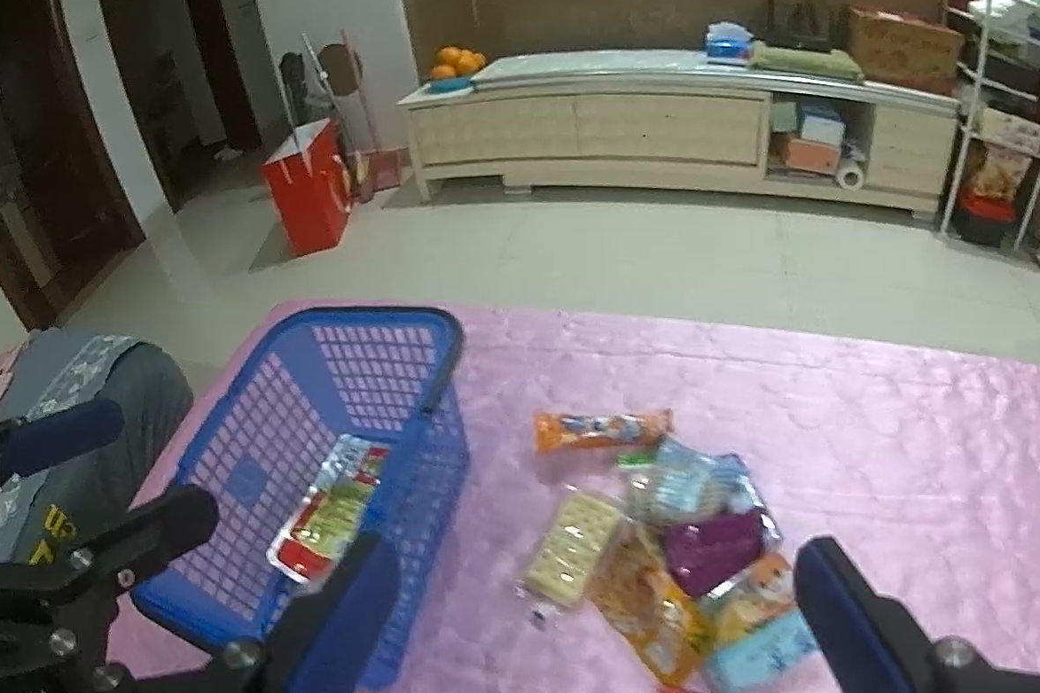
Is it accurate to tell a viewer of this photo that the light blue pack near column 759, row 654 sits on the left side of the cracker pack near column 573, row 552?

no

Which direction, right or left as seen by the camera, moves the cracker pack near column 573, row 552 horizontally farther from the light blue pack near column 759, row 654?

left

Of the left or right border of the picture, which does the purple packet near column 719, row 543 sit nearer to?

right

